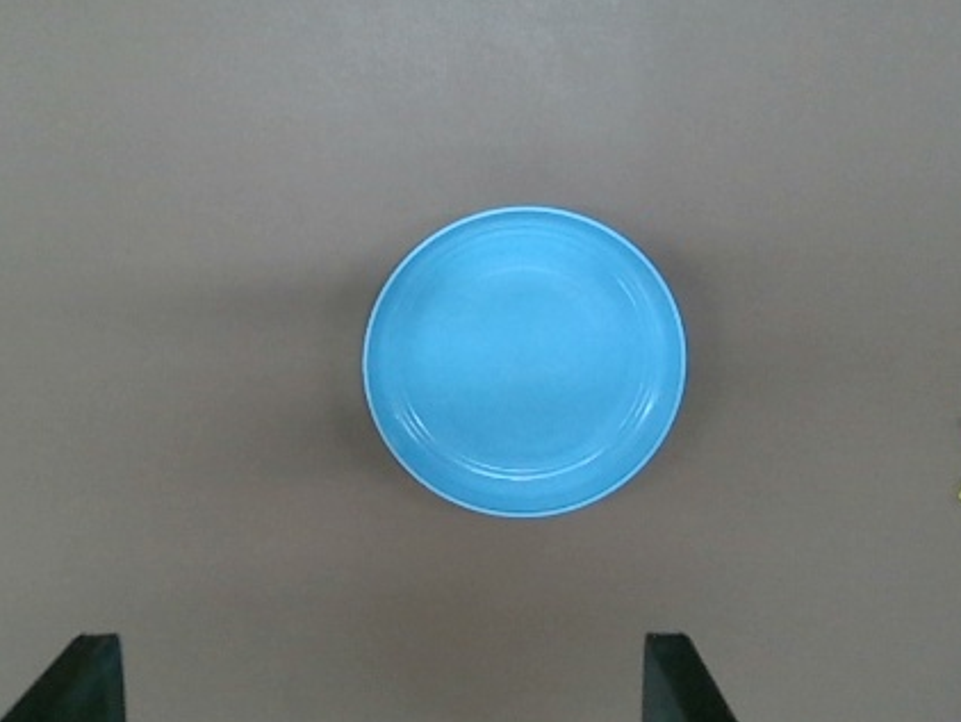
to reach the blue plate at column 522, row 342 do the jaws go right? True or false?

true

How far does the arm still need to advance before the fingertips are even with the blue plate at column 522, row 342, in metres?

0.394 meters

